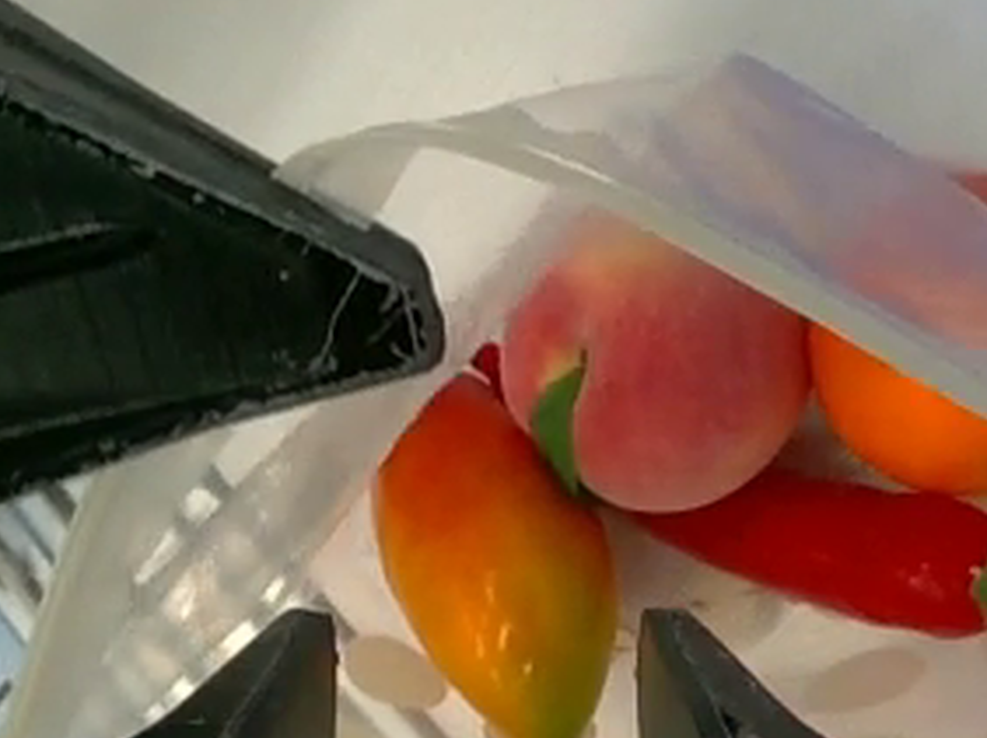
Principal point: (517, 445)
Provide the 3D position vector of the red chili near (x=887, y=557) in the camera's frame, axes x right, y up, z backward, in mm.
(87, -27, -324)
